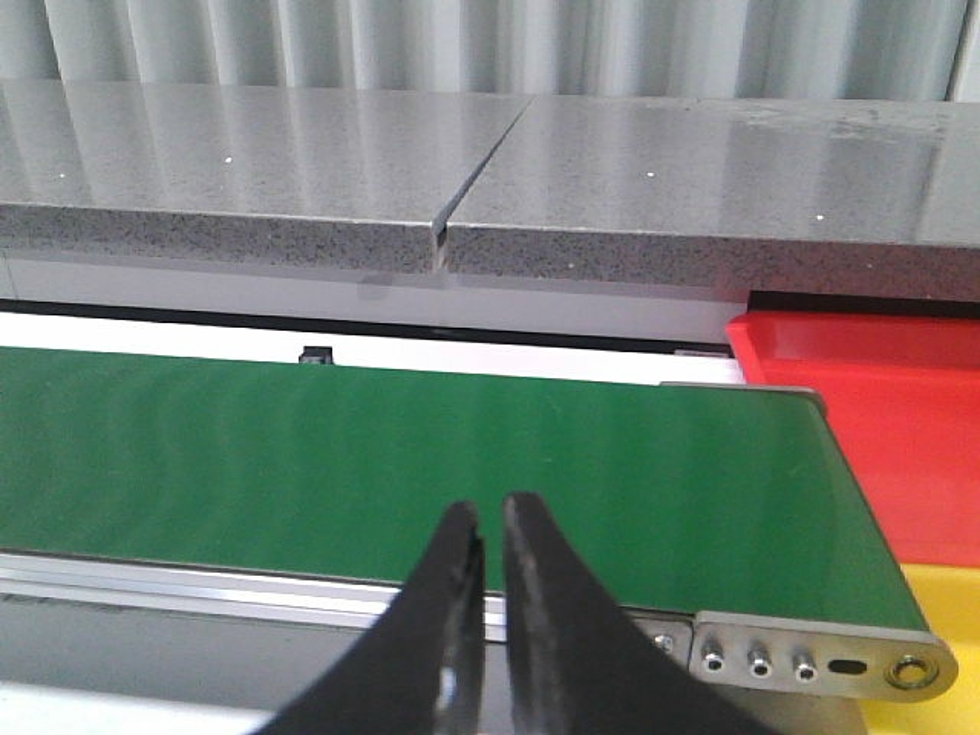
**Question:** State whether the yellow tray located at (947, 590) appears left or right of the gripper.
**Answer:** right

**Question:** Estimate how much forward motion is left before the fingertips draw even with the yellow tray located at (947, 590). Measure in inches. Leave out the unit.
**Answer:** 6.6

